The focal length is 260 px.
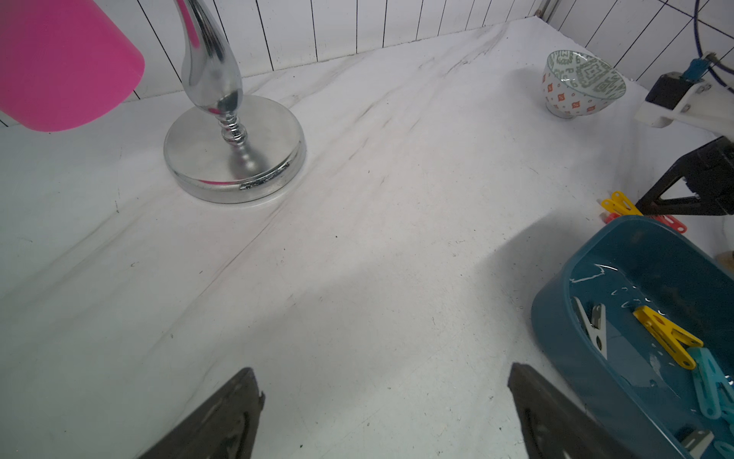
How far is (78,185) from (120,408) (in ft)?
0.692

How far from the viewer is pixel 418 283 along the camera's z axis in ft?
0.815

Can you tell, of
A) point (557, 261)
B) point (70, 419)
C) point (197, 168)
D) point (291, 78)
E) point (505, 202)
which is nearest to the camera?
point (70, 419)

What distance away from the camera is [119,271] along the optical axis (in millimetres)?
222

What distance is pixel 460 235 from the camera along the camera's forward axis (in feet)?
0.920

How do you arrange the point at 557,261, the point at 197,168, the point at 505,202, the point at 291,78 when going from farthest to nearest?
the point at 291,78
the point at 505,202
the point at 557,261
the point at 197,168

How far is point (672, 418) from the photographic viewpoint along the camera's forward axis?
0.714ft

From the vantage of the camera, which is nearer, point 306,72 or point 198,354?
point 198,354

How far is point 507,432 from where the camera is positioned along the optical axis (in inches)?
7.83

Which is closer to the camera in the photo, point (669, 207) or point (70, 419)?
point (70, 419)

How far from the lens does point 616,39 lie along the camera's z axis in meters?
0.552

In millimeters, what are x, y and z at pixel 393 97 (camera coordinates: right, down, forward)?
(27, -184, 384)

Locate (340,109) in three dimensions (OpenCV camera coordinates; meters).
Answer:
(-0.048, -0.156, 0.357)

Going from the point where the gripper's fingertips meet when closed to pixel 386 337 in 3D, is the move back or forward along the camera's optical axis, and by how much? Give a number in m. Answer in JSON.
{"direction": "forward", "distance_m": 0.126}

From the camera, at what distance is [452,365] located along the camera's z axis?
217mm

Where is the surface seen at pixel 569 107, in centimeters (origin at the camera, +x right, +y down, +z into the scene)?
(28.5, -16.8, 37.9)

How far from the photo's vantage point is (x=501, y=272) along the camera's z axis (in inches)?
10.43

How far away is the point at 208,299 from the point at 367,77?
35.6cm

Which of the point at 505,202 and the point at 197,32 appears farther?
the point at 505,202

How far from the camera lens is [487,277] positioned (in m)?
0.260

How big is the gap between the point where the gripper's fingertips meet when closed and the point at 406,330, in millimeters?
138

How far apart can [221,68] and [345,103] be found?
0.177 m

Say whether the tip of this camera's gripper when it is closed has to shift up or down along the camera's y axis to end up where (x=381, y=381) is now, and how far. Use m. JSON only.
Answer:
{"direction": "down", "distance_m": 0.063}

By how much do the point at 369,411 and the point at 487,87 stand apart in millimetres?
463

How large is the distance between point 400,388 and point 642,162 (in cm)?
46.6

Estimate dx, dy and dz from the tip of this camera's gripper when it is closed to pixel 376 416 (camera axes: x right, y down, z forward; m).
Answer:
(0.000, 0.081, 0.098)
